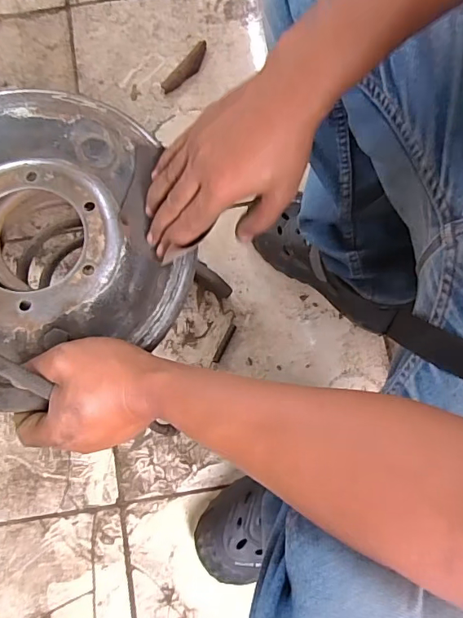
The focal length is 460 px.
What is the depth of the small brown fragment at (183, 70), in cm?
75.5
